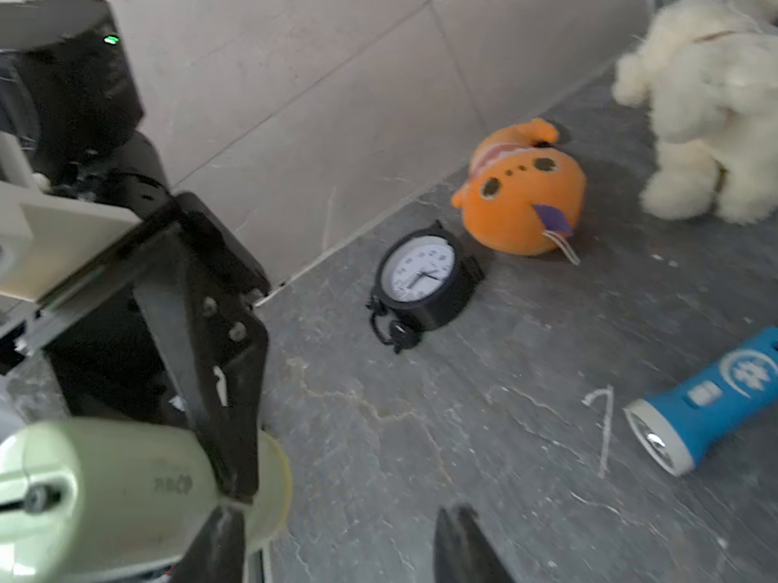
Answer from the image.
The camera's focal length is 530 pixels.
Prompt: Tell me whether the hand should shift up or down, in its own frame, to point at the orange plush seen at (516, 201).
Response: Down

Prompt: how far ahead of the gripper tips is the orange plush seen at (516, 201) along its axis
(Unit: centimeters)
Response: 38.6 cm

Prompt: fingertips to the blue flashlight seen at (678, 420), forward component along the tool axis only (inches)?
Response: 7.7 in

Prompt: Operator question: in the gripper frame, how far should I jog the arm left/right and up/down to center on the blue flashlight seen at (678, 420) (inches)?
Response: Right: 8.5 in / down: 6.8 in

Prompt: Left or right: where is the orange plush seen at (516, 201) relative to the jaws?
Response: Right

